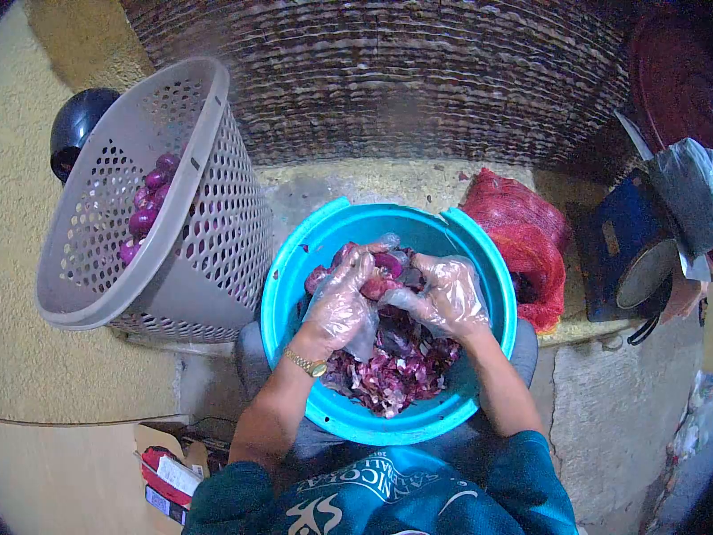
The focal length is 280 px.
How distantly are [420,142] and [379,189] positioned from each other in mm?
164

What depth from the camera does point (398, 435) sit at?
13.71 inches

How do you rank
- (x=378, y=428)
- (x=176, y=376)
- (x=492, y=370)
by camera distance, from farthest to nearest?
(x=176, y=376) > (x=378, y=428) > (x=492, y=370)

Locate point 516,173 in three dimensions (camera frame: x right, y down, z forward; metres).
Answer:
(0.482, -0.281, 0.691)

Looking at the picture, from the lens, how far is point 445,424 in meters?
0.349

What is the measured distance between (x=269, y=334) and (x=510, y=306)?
37.8cm

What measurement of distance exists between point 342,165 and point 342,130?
0.116 metres

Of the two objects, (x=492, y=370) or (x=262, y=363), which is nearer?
(x=492, y=370)

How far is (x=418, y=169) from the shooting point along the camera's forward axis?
27.24 inches

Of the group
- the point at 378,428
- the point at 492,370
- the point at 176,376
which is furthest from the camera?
the point at 176,376

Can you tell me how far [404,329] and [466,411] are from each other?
16.8 cm

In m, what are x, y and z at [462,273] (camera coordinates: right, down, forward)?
(0.134, 0.008, 0.330)

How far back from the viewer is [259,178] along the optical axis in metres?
0.704

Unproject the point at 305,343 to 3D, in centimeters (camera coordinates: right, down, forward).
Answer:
(-5.9, 8.9, 31.1)

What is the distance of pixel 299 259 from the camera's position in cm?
44.3

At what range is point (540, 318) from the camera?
43.9 centimetres

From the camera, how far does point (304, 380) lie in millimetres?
328

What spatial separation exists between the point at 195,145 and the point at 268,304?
0.251 metres

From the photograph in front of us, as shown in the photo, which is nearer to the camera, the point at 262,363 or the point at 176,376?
the point at 262,363

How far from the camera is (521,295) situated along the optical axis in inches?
18.21

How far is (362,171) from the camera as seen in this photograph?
0.693 metres

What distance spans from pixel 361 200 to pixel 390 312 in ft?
1.099
